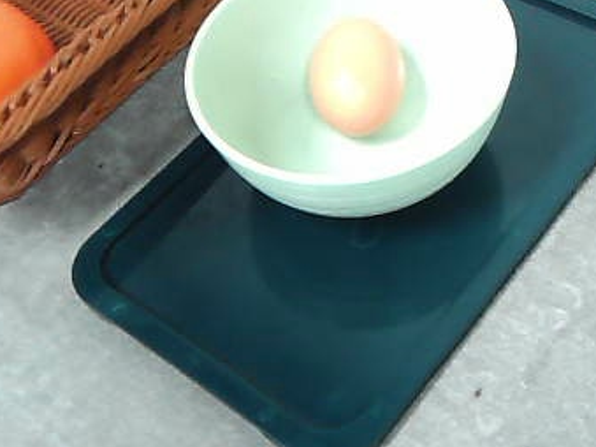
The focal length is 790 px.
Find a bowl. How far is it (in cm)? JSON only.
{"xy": [449, 20], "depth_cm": 35.3}
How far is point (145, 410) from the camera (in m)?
0.318
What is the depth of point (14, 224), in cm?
37.2
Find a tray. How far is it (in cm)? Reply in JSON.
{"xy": [317, 322], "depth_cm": 32.6}
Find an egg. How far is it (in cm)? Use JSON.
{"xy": [356, 73], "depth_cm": 34.7}
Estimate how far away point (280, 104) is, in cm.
36.5
